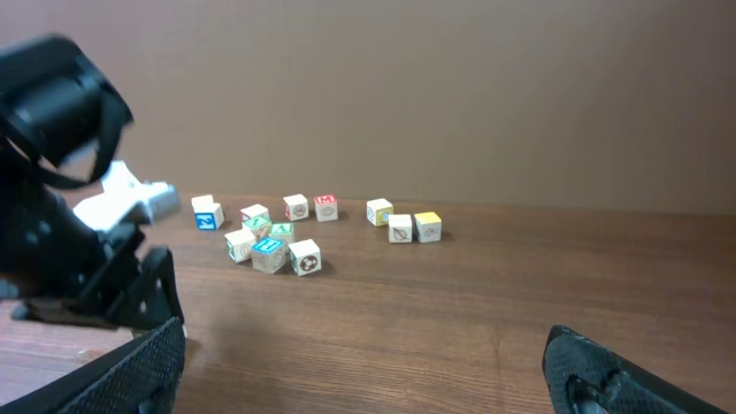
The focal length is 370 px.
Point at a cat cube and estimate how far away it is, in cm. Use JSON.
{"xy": [269, 248], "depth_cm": 44.7}
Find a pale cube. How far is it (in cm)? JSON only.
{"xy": [238, 239], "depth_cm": 46.8}
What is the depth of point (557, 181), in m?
0.588
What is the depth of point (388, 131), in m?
0.596
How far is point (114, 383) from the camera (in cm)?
6.9
